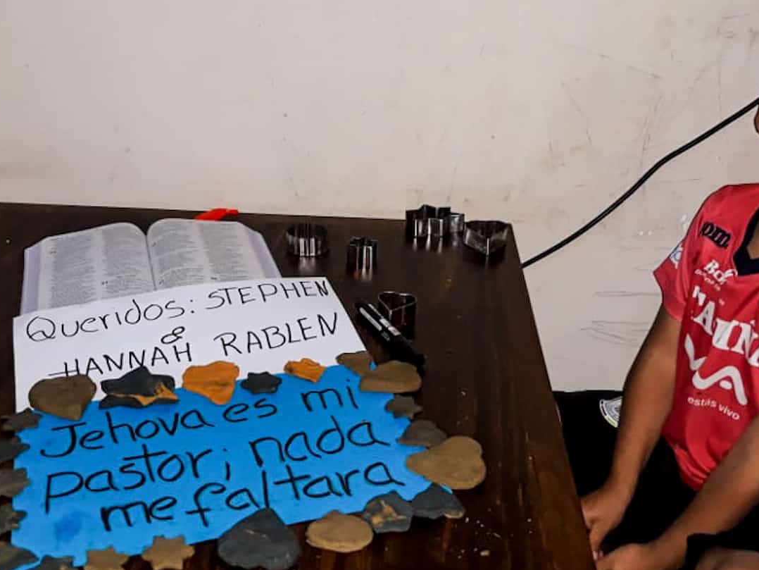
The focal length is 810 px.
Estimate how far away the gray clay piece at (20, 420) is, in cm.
60.7
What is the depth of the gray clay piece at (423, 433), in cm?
61.0
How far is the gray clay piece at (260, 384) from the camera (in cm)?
66.2
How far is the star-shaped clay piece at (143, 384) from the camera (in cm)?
64.5
